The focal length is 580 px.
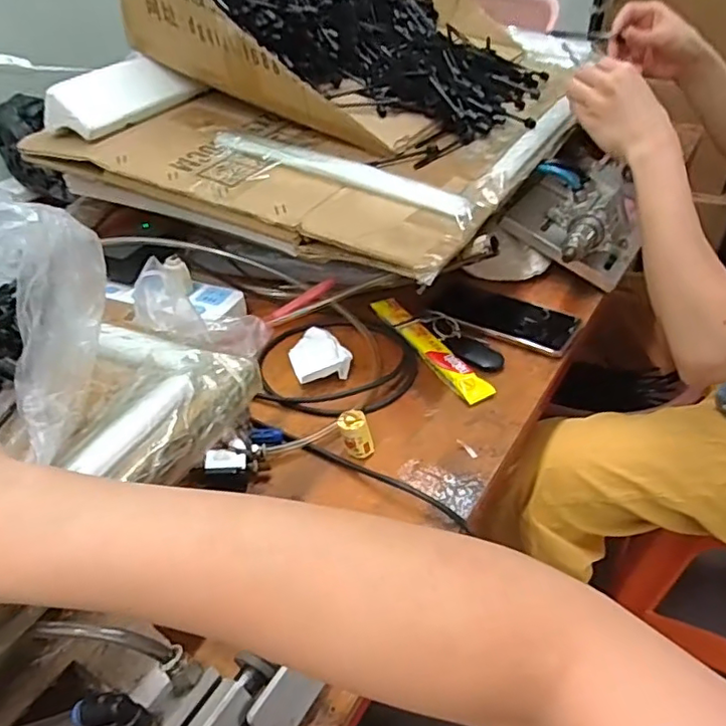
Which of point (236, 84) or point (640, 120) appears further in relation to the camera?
point (236, 84)

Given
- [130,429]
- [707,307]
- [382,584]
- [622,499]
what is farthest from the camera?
[622,499]

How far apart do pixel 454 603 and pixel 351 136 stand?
62.5cm

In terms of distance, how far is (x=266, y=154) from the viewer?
698mm

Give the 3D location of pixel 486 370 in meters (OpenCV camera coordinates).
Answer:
(0.128, 0.010, 0.613)

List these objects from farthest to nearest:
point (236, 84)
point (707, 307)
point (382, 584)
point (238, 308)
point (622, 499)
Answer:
point (236, 84) → point (238, 308) → point (622, 499) → point (707, 307) → point (382, 584)

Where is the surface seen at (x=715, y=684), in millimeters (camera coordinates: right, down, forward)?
(110, 100, 171)

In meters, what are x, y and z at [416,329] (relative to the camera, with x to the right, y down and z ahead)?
(0.060, -0.034, 0.657)

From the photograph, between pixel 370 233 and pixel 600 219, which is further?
pixel 600 219

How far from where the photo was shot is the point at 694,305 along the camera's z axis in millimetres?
553

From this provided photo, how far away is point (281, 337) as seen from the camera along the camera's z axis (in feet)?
2.17

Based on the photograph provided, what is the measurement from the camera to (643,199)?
617 millimetres

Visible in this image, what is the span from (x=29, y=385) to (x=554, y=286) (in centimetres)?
60.9

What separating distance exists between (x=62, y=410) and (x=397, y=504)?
0.27 meters

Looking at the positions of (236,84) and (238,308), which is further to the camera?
(236,84)

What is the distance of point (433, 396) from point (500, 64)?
0.53 metres

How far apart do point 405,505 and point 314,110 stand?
1.546ft

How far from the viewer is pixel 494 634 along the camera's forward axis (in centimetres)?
17.7

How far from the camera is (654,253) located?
0.60m

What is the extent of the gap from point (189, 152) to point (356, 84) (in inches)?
9.65

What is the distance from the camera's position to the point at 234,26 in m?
0.69

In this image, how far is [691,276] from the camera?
1.840 ft

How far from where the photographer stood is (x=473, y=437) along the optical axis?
53.7 centimetres
